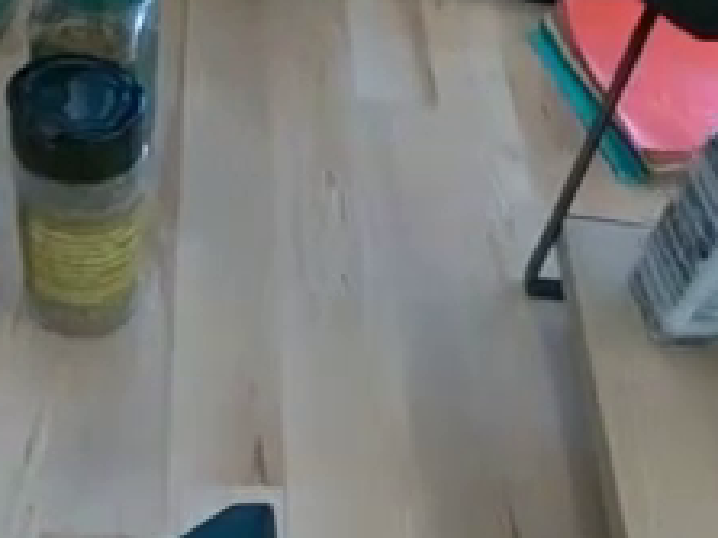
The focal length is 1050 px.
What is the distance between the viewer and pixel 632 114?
1.830 ft

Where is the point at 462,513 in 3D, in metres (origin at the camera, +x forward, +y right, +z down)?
(0.398, 0.041, 0.096)

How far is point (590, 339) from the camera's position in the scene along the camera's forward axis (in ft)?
1.345

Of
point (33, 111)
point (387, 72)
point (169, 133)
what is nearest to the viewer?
point (33, 111)

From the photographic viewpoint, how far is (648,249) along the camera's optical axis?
0.417 m

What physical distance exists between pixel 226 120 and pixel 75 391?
17.3cm

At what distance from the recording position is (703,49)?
61.5 cm

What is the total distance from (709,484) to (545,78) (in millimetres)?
293

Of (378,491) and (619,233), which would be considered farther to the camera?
(619,233)

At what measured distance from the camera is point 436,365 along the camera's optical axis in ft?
1.457

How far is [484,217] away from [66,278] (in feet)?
0.682

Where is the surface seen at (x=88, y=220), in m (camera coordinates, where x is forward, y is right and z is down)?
(0.372, -0.093, -0.016)

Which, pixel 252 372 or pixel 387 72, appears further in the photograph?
pixel 387 72

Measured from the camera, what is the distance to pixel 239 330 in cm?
43.8

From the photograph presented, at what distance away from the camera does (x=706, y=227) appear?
368 mm

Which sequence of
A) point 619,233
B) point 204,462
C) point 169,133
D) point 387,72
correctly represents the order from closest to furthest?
point 204,462
point 619,233
point 169,133
point 387,72

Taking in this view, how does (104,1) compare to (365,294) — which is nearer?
(104,1)

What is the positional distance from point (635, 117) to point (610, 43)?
0.202ft

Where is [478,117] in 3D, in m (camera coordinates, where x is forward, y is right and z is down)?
(0.561, 0.065, -0.079)

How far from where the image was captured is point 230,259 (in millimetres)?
463

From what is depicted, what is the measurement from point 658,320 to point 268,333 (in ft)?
0.523

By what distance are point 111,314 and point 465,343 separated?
0.150 m

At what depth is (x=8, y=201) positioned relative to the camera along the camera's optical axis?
0.461 metres
